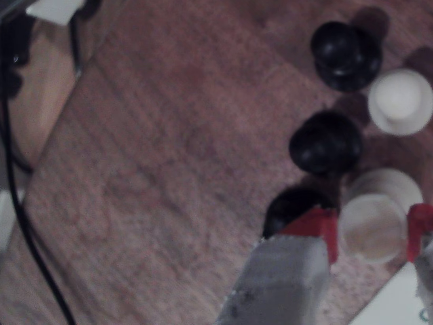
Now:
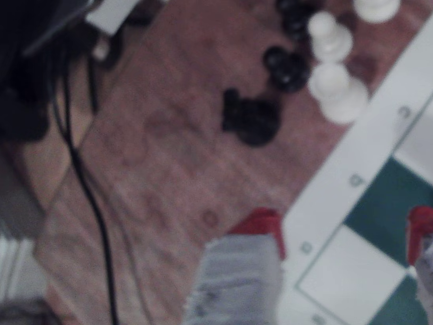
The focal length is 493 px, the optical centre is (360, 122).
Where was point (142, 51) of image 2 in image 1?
[95, 74]
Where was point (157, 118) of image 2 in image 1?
[120, 184]
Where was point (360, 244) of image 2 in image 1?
out of view
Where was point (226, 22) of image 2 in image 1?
[220, 42]
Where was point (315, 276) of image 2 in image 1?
out of view
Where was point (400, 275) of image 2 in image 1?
out of view
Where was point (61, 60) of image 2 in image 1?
out of view
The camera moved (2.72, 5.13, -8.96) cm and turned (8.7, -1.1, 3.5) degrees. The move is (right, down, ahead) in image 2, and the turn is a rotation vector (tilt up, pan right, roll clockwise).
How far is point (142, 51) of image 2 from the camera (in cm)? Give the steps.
Same point in image 1: (95, 74)
Lens distortion: too large to triangulate
Depth by eye ≈ 24.5 cm
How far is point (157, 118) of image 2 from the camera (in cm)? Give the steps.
Same point in image 1: (120, 184)
Lens distortion: too large to triangulate
Depth by eye ≈ 23.6 cm
